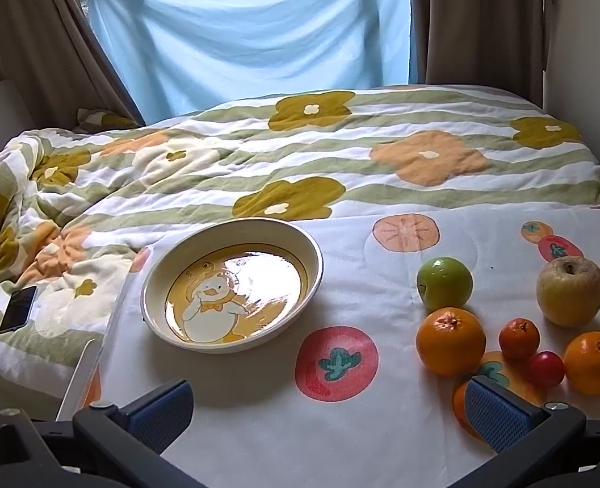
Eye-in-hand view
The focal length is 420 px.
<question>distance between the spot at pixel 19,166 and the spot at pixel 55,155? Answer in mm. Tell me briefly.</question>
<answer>Close to 375 millimeters.</answer>
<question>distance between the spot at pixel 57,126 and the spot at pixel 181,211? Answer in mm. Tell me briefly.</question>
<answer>Close to 1121 millimeters.</answer>
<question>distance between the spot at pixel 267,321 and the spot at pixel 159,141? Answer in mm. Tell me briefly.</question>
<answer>Close to 1015 millimeters.</answer>
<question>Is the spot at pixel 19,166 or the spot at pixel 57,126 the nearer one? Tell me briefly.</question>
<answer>The spot at pixel 19,166 is nearer the lens.</answer>
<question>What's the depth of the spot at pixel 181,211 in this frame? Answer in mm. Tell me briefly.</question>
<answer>Roughly 989 millimeters from the viewpoint.</answer>
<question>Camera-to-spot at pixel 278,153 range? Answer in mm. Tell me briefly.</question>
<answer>That's 1131 millimeters.</answer>
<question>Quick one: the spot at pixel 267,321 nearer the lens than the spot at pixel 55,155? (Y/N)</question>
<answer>Y</answer>
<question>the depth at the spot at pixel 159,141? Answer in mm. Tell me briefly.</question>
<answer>Approximately 1251 millimeters.</answer>
